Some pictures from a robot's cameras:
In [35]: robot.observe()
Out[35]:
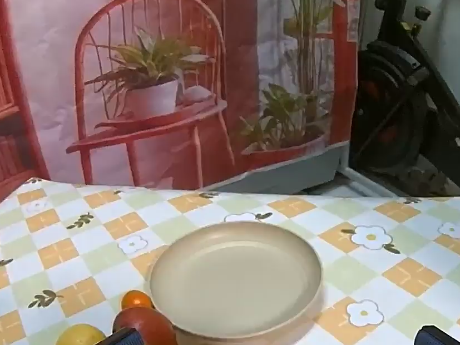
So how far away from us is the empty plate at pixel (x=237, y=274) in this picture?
~49.4 centimeters.
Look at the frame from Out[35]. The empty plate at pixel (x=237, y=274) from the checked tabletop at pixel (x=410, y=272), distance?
~21.0 centimeters.
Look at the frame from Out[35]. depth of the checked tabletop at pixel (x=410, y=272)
~49.3 centimeters.
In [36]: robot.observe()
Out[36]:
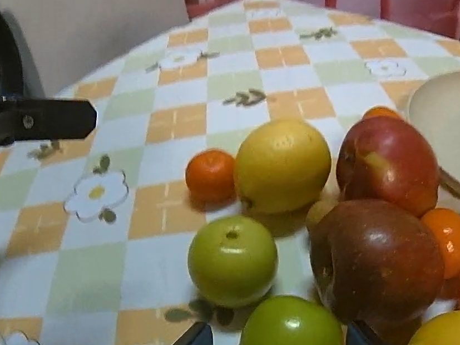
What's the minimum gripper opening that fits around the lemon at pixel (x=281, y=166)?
~6.0 centimeters.
